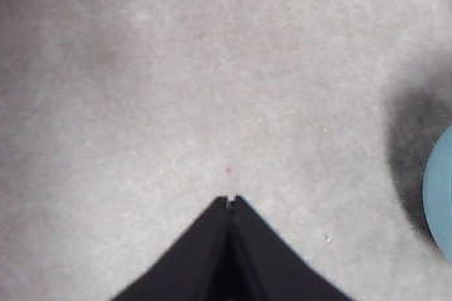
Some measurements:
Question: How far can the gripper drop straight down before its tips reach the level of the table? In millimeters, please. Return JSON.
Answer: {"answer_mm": 183}

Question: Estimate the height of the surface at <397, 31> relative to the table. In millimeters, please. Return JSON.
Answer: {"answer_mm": 0}

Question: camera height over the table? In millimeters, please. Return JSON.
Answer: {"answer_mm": 302}

